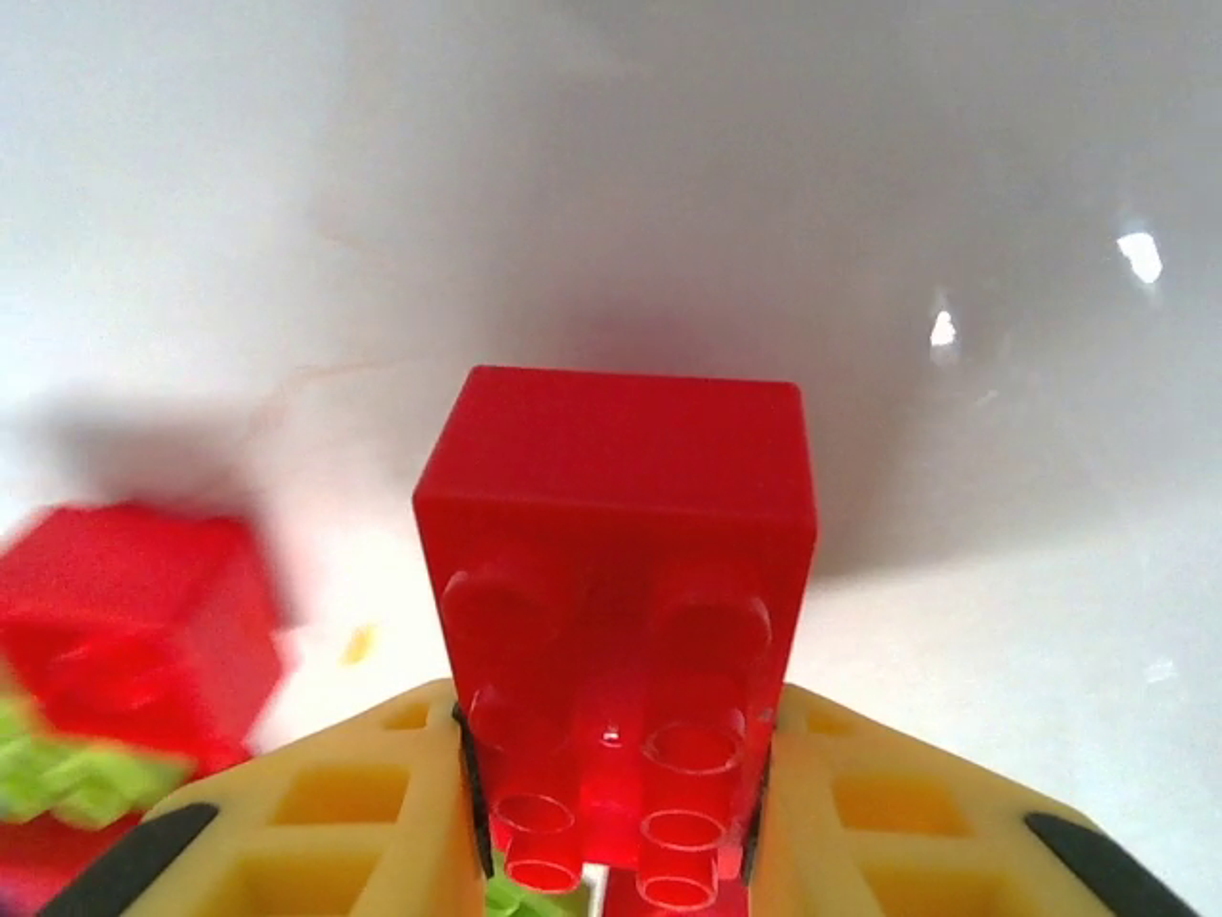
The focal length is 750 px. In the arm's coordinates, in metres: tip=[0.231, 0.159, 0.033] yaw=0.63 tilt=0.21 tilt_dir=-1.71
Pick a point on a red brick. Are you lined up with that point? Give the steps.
Red brick: pixel (617, 554)
Where the gripper would land: (618, 726)
Error right in the picture ≈ 0.001 m
Error up in the picture ≈ 0.039 m
Picture right, in the arm's axes = (cos(yaw), sin(yaw)) = (cos(0.63), sin(0.63)) = (0.808, 0.589)
Picture up, in the arm's axes = (-sin(yaw), cos(yaw)) = (-0.589, 0.808)
Move = error right × picture right + error up × picture up = 0.001 × (0.808, 0.589) + 0.039 × (-0.589, 0.808) = (-0.022, 0.032) m
New position = tip + move = (0.231, 0.159) + (-0.022, 0.032) = (0.209, 0.191) m
Length of the move = √((-0.022)² + 0.032²) = 0.039 m
Lined up (within 0.02 m)? 0.039 ≥ 0.02, so no
